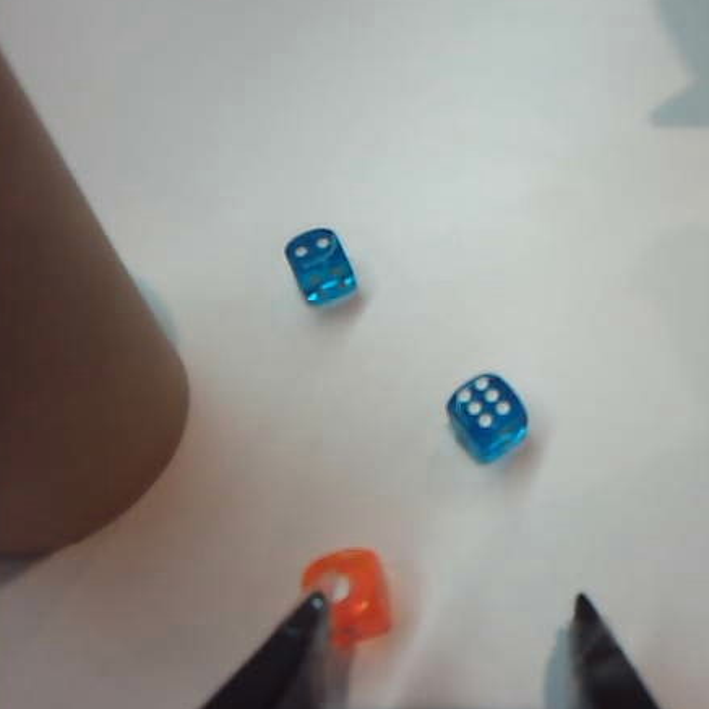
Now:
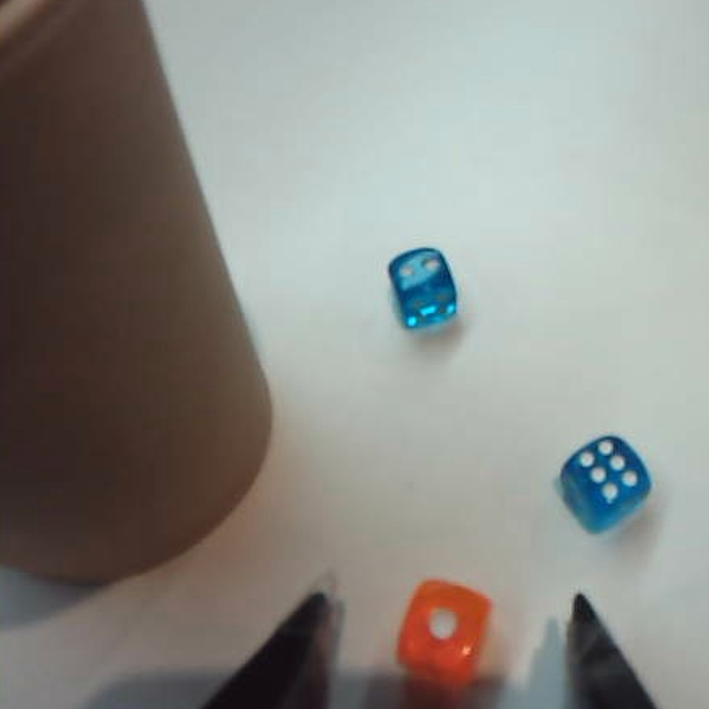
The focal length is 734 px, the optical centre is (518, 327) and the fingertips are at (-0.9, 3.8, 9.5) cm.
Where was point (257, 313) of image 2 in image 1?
[172, 306]
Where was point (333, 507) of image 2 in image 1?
[246, 471]
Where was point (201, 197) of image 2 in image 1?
[81, 196]
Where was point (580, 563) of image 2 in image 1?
[471, 493]
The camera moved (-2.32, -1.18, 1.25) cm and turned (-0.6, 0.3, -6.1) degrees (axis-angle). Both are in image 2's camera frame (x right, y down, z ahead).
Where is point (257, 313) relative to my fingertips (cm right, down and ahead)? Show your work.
Same point in image 1: (172, 306)
Lens distortion: small
Corrected for the turn = (172, 306) rotated by (0.6, -0.3, 6.1) degrees = (172, 261)
Parallax in x = 172 - 257 = -85 px
Pixels from centre = 172 - 518 = -346 px
Depth = (focal length * move right - pixels from centre * move ahead) / parallax = (734 * (-2.32) - (-346) * 1.25) / (-85) = (-1702.88 - (-432.5)) / (-85) = -1270.38 / (-85) = 14.9 cm
Right of the camera = (x - centre x) * depth / focal length = (257 - 518) * 14.9 / 734 = -5.3 cm
Down from the camera = (y - centre y) * depth / focal length = (313 - 327) * 14.9 / 734 = -0.3 cm
Offset = (right, down, depth) - fingertips = (-5.3, -0.3, 14.9) - (-0.9, 3.8, 9.5) = (-4.4, -4.1, 5.4) cm
Would the fingertips close on that exact spot? no
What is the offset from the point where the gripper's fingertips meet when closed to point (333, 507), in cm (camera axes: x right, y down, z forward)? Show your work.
Same point in image 1: (246, 471)
Lens distortion: small
Corrected for the turn = (246, 471) rotated by (0.6, -0.3, 6.1) degrees = (229, 433)
Parallax in x = 229 - 333 = -104 px
Pixels from centre = 229 - 518 = -289 px
Depth = (focal length * move right - pixels from centre * move ahead) / parallax = (734 * (-2.32) - (-289) * 1.25) / (-104) = (-1702.88 - (-361.25)) / (-104) = -1341.63 / (-104) = 12.9 cm
Right of the camera = (x - centre x) * depth / focal length = (333 - 518) * 12.9 / 734 = -3.3 cm
Down from the camera = (y - centre y) * depth / focal length = (507 - 327) * 12.9 / 734 = 3.2 cm
Offset = (right, down, depth) - fingertips = (-3.3, 3.2, 12.9) - (-0.9, 3.8, 9.5) = (-2.4, -0.6, 3.4) cm
Would the fingertips close on that exact spot? no
